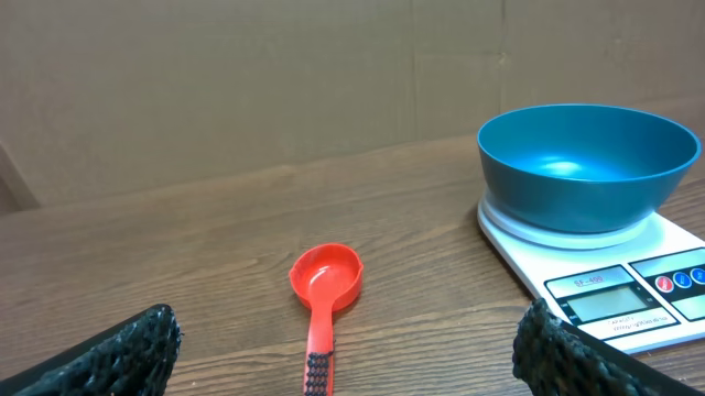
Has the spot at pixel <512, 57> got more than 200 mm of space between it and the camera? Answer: Yes.
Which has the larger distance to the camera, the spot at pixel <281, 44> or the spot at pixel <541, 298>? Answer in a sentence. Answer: The spot at pixel <281, 44> is the farther one.
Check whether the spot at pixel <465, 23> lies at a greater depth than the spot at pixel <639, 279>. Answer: Yes.
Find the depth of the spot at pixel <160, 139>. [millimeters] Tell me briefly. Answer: 576 mm or so.
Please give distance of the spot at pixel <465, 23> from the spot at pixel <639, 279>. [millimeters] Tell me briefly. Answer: approx 432 mm
